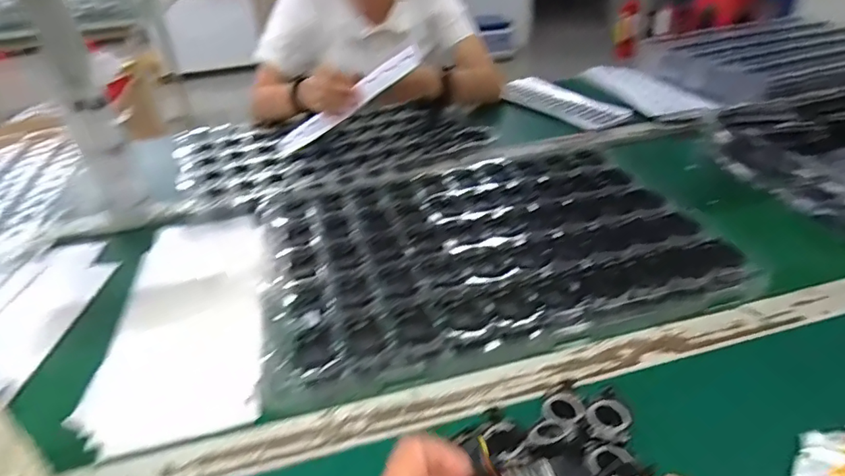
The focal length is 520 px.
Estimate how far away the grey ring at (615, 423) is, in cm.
40.1
